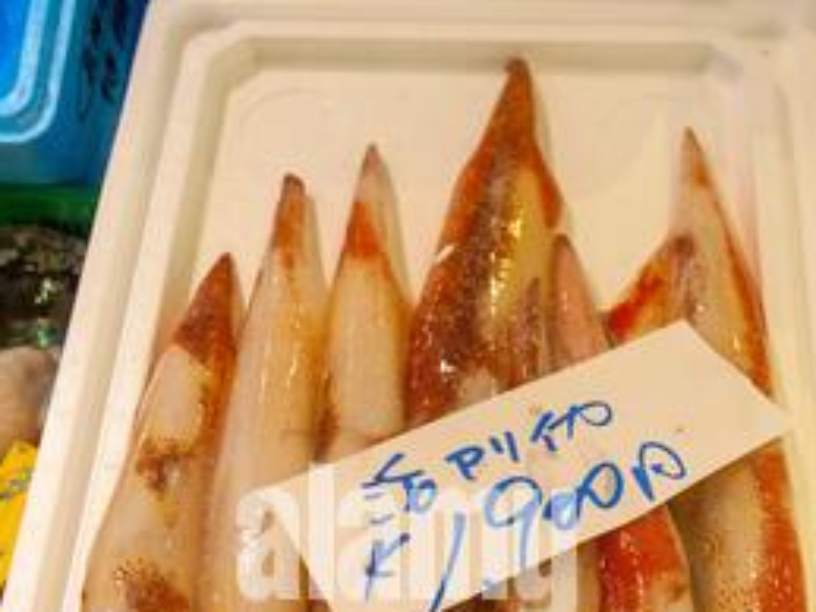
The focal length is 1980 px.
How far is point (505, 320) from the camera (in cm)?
71.0
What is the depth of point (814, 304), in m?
0.726
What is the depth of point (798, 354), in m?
0.719
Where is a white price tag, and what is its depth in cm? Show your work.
Pixel: (515, 481)
Opposite edges: (250, 588), (748, 386)
Size in pixels = √((748 − 250)² + (588 − 386)²) = 537 px
True size ≈ 17.8 cm
Depth = focal length × true size ÷ size in pixels = 1980 × 17.8 ÷ 537 = 65.6 cm
